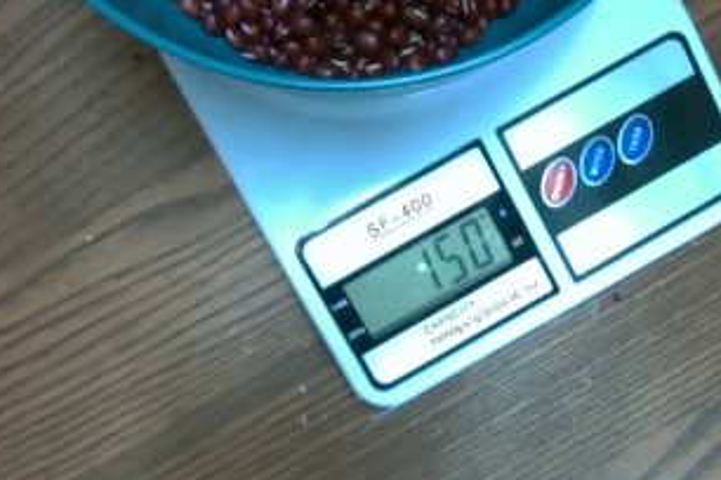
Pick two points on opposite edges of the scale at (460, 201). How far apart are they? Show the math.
Physical size ≈ 15.0 cm
Edges: (269, 238), (684, 9)
Size in pixels = sqrt((684 - 269)^2 + (238 - 9)^2) = 474 px
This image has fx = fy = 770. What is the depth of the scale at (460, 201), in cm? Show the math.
Depth = focal length * physical size / size in pixels = 770 * 15.0 / 474 = 24.4 cm
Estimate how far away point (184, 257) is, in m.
0.257
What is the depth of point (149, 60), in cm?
25.5
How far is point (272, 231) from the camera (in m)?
0.238
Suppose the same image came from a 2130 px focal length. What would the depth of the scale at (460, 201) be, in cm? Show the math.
Depth = focal length * physical size / size in pixels = 2130 * 15.0 / 474 = 67.4 cm
